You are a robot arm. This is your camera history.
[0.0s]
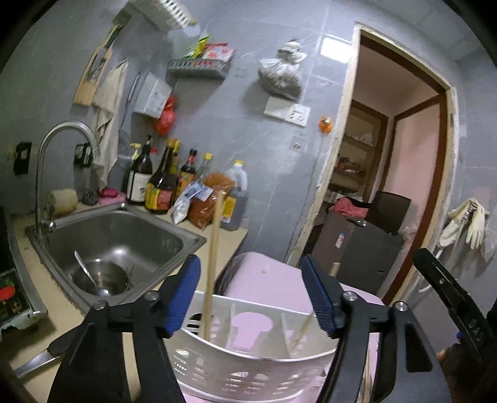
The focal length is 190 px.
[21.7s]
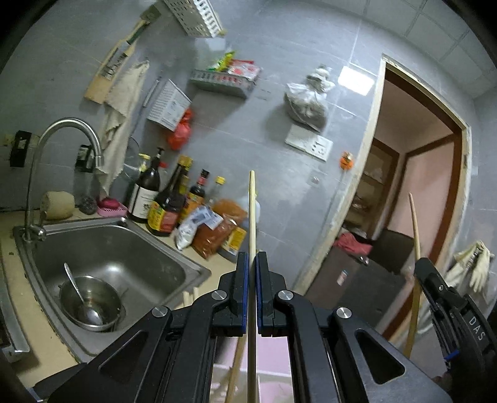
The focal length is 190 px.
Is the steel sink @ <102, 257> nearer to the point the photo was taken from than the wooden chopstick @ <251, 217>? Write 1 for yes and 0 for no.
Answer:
0
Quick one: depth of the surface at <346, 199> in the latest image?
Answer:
Its depth is about 66.0 cm.
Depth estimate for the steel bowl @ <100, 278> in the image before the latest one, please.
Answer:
It's roughly 38.3 cm from the lens.
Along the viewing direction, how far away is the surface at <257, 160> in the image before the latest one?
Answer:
Its depth is about 72.3 cm.
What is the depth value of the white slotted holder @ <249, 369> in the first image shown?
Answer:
Roughly 11.4 cm.
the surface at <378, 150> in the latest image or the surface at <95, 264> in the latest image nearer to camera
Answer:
Closer: the surface at <95, 264> in the latest image
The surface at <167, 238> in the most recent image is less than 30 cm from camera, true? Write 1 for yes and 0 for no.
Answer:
0
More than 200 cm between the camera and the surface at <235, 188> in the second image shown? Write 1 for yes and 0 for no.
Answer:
0
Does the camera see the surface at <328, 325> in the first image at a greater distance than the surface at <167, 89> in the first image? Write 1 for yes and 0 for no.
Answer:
0
